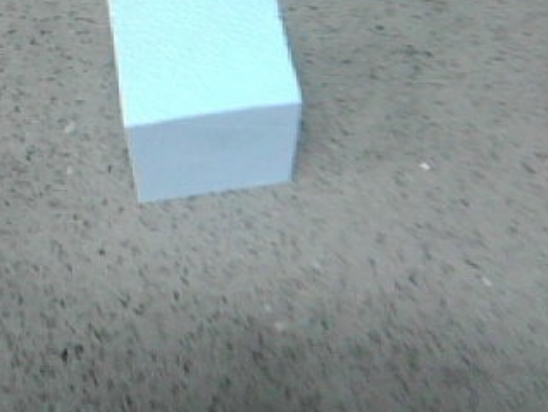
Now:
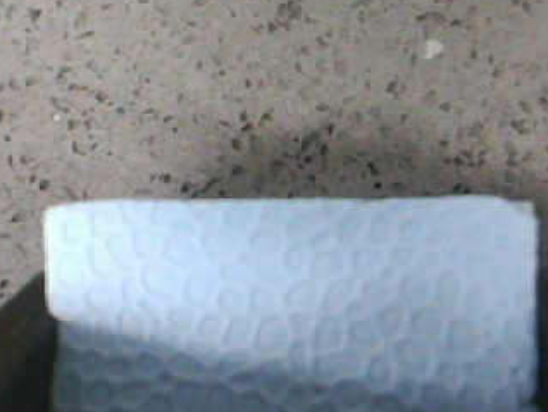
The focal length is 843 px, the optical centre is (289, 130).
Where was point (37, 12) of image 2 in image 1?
out of view
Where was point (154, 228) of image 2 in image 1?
out of view
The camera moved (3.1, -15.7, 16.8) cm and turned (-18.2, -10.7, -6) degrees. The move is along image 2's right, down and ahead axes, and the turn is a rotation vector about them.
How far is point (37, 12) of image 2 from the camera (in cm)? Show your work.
In image 1: out of view, so can't triangulate
Depth by eye ≈ 17.3 cm
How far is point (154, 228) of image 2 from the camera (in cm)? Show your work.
In image 1: out of view, so can't triangulate
Depth by eye ≈ 10.1 cm
